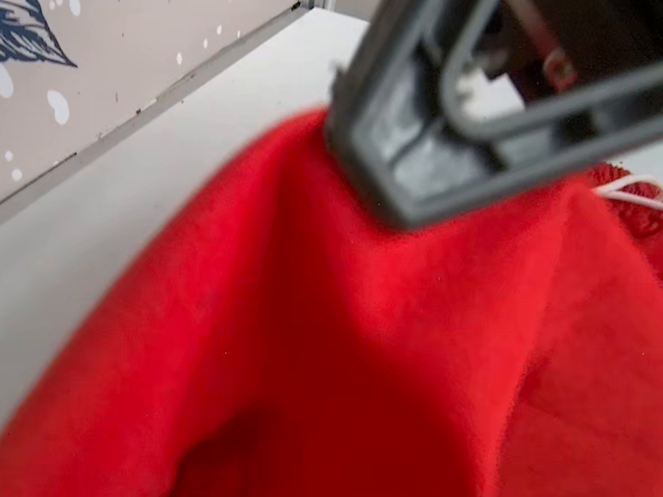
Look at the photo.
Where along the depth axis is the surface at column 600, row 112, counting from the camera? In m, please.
0.071 metres.
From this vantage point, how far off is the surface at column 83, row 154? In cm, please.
39.3 centimetres.
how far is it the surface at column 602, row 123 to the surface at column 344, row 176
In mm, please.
33 millimetres.
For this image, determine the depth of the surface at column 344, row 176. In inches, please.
2.6 inches.
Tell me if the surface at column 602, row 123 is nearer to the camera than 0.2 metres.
Yes.
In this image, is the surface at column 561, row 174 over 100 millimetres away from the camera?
No.
